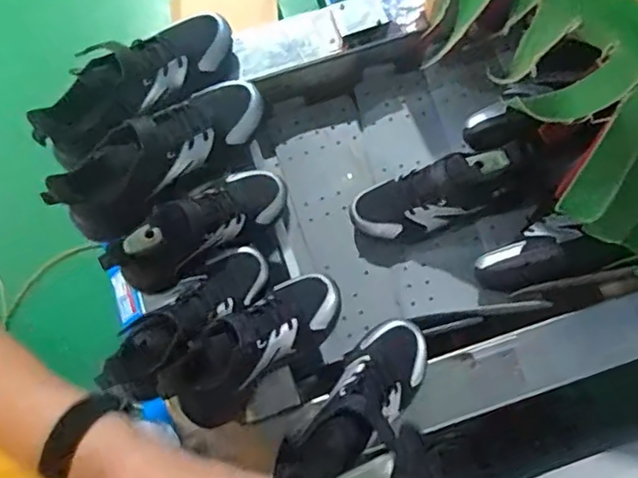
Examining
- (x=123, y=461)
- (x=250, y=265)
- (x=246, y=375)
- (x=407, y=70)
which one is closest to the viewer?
(x=123, y=461)

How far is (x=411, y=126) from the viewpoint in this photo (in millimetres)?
899

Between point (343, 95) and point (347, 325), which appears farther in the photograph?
point (343, 95)

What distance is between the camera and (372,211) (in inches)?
32.24

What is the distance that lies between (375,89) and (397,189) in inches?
7.77

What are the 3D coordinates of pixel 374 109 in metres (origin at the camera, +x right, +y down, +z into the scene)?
(0.085, -0.198, 0.911)

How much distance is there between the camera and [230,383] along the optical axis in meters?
0.662

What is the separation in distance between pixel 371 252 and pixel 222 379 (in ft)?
0.986

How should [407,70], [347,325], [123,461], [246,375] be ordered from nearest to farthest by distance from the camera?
[123,461], [246,375], [347,325], [407,70]

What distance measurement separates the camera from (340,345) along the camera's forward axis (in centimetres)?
82.2

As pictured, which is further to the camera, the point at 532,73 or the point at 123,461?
the point at 532,73

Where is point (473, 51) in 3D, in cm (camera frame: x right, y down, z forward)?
(23.8, -28.8, 91.3)

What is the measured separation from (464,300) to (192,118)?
435 millimetres

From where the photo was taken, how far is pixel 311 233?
2.871 feet

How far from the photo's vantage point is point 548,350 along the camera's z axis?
0.759m

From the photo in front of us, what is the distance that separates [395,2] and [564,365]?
54.4cm

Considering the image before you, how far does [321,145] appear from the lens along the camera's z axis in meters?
0.905

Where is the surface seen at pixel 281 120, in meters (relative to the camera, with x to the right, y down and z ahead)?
(-0.058, -0.183, 0.919)

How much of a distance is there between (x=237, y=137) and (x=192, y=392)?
331 millimetres

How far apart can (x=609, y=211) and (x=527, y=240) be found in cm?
10.1

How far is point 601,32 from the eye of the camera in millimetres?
680

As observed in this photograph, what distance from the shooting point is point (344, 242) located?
2.831 feet
